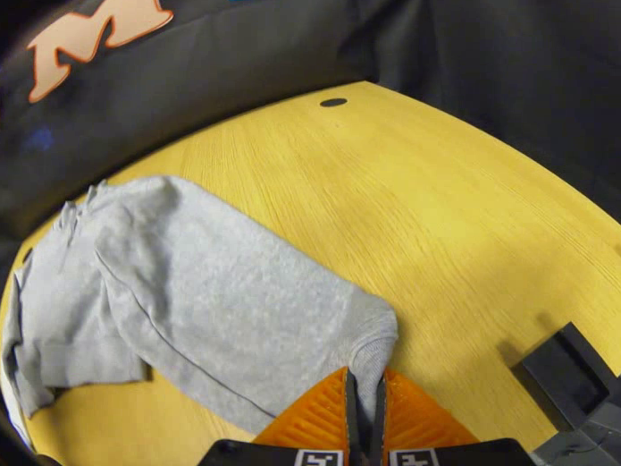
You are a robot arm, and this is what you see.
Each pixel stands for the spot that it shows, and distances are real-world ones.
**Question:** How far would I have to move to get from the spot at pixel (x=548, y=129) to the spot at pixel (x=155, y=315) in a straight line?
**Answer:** Approx. 0.862 m.

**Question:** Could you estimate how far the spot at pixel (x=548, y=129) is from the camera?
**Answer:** Approx. 0.487 m.

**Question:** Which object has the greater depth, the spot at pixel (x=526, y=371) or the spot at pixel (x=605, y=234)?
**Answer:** The spot at pixel (x=605, y=234).

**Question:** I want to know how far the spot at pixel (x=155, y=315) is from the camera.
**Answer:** Approx. 0.230 m.

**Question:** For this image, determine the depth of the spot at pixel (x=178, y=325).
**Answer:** Approx. 0.228 m.

